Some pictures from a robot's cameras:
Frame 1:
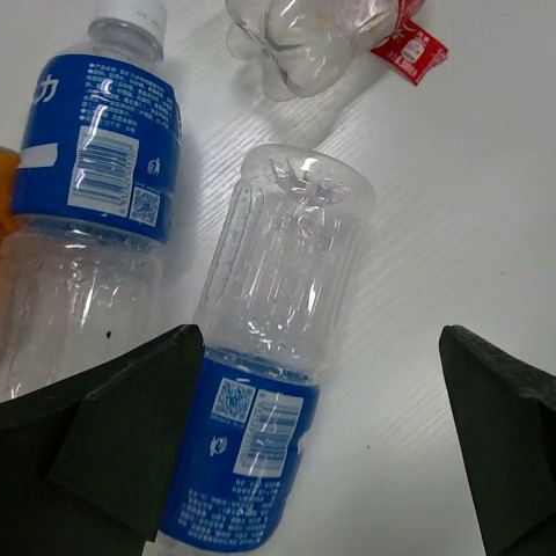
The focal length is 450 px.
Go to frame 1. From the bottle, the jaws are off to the right as seen in the photo.
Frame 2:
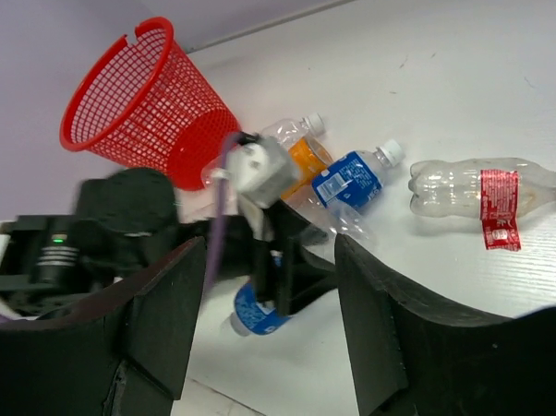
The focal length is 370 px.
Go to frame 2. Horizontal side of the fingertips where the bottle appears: right
